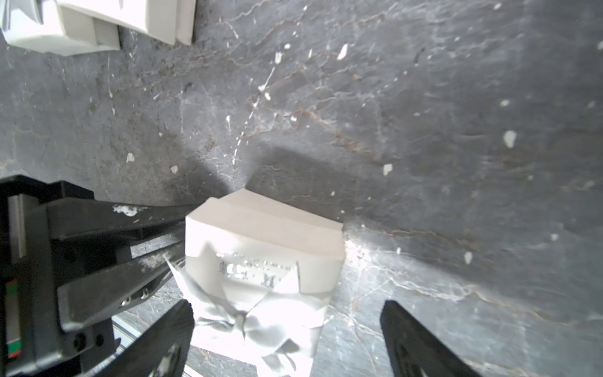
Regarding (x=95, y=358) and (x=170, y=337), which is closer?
(x=170, y=337)

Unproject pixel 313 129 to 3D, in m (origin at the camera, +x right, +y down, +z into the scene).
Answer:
(0.013, -0.032, 0.123)

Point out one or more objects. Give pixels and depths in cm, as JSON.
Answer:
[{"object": "crumpled white bow", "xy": [258, 319], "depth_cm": 10.1}]

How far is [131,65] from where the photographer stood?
0.529 ft

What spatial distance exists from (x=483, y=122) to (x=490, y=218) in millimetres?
43

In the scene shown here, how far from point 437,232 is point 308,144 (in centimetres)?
8.3

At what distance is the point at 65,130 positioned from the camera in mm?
211

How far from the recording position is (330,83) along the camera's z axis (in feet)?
0.375

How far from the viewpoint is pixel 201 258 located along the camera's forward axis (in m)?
0.099

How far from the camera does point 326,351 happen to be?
155 millimetres

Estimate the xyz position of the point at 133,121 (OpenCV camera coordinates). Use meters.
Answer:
(-0.129, -0.052, 0.174)

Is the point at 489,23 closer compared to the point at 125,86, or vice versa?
the point at 489,23

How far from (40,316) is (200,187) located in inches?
3.86

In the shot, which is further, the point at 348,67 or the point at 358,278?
the point at 358,278

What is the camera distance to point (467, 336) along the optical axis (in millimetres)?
117

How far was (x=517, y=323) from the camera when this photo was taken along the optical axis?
10.8 centimetres

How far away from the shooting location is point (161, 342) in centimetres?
7.1

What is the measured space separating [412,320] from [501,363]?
9.1 centimetres
